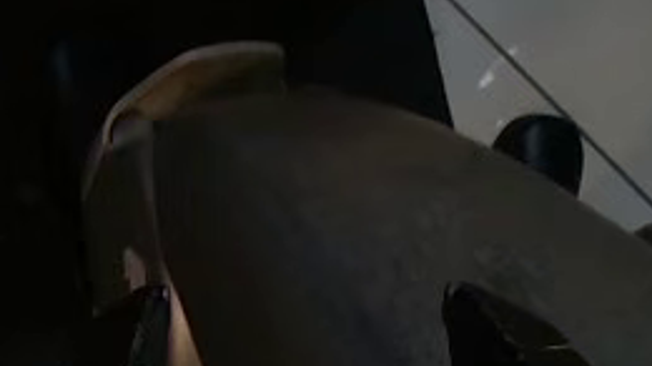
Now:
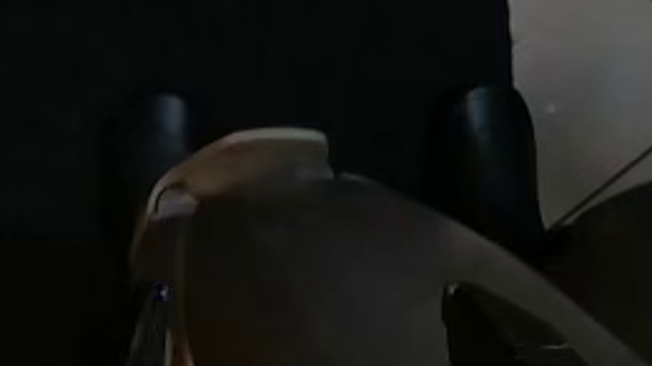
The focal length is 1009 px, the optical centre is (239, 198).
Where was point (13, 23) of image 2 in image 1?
[23, 346]
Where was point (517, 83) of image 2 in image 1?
hidden
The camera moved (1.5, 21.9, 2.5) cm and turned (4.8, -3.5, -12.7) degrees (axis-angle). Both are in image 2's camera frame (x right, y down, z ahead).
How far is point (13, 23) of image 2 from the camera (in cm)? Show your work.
In image 1: (23, 346)
Lens distortion: small
Corrected for the turn = (23, 346) rotated by (-4.8, 3.5, 12.7) degrees = (47, 386)
Disparity in y = 386 - 23 = 363 px
Pixels from centre = 386 - 198 = 188 px
Depth = (focal length · move down - pixels from centre · move ahead) / disparity = (1009 · 21.9 - 188 · 2.5) / 363 = (22097.1 - 470) / 363 = 21627.1 / 363 = 59.6 cm
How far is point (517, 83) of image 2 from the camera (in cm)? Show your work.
In image 1: hidden, so can't triangulate
Depth by eye ≈ 65.7 cm
